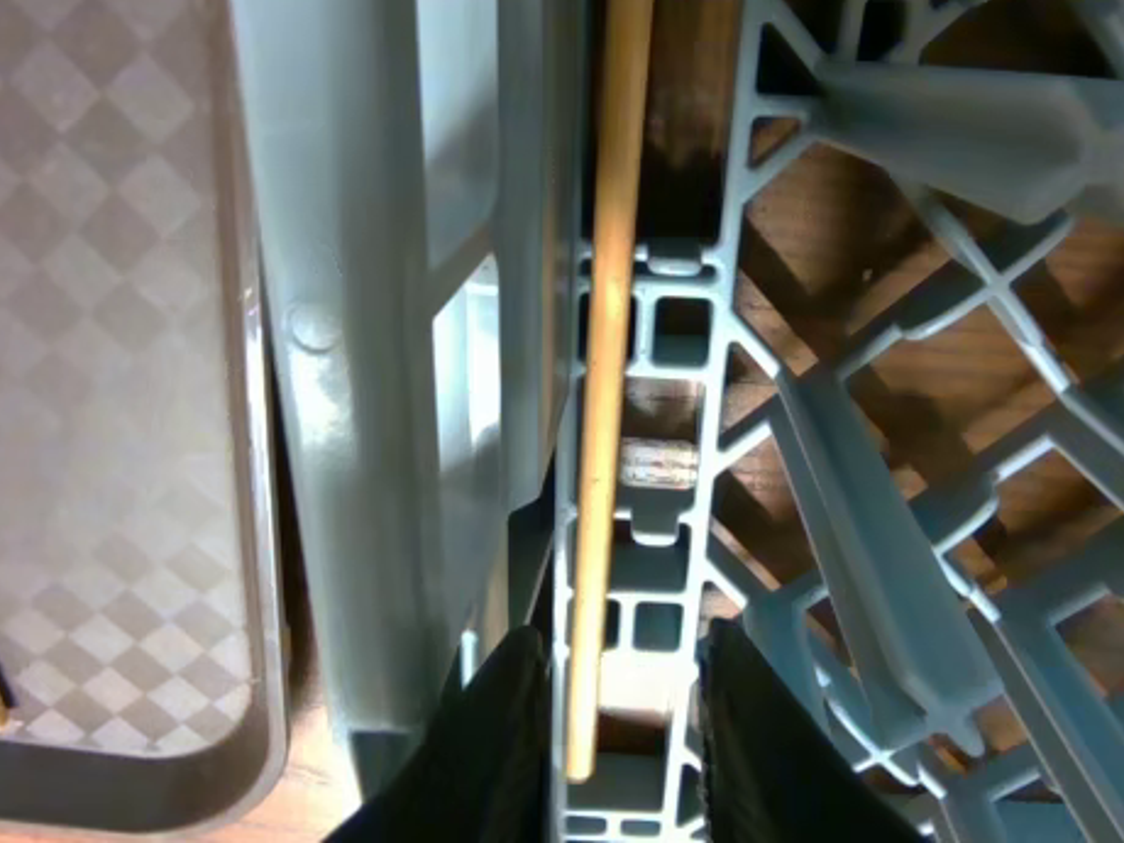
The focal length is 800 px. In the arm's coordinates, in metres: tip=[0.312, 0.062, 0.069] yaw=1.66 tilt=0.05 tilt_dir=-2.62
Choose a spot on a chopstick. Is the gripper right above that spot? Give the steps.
Chopstick: at (612, 331)
Where the gripper would land: (617, 461)
Error right in the picture ≈ -0.001 m
Error up in the picture ≈ 0.027 m
Picture right, in the arm's axes = (cos(yaw), sin(yaw)) = (cos(1.66), sin(1.66)) = (-0.089, 0.996)
Picture up, in the arm's axes = (-sin(yaw), cos(yaw)) = (-0.996, -0.089)
Move = error right * picture right + error up * picture up = -0.001 * (-0.089, 0.996) + 0.027 * (-0.996, -0.089) = (-0.027, -0.003) m
Goal = tip + move = (0.312, 0.062) + (-0.027, -0.003) = (0.285, 0.059) m
Distance to move = sqrt((-0.027)^2 + (-0.003)^2) = 0.027 m
Lined up (within 0.02 m)? 0.027 >= 0.02, so no
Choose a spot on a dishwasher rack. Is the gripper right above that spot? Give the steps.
Dishwasher rack: at (360, 331)
Where the gripper would land: (617, 461)
Error right in the picture ≈ -0.018 m
Error up in the picture ≈ 0.051 m
Picture right, in the arm's axes = (cos(yaw), sin(yaw)) = (cos(1.66), sin(1.66)) = (-0.089, 0.996)
Picture up, in the arm's axes = (-sin(yaw), cos(yaw)) = (-0.996, -0.089)
Move = error right * picture right + error up * picture up = -0.018 * (-0.089, 0.996) + 0.051 * (-0.996, -0.089) = (-0.049, -0.022) m
Goal = tip + move = (0.312, 0.062) + (-0.049, -0.022) = (0.263, 0.040) m
Distance to move = sqrt((-0.049)^2 + (-0.022)^2) = 0.054 m
Lined up (within 0.02 m)? 0.054 >= 0.02, so no
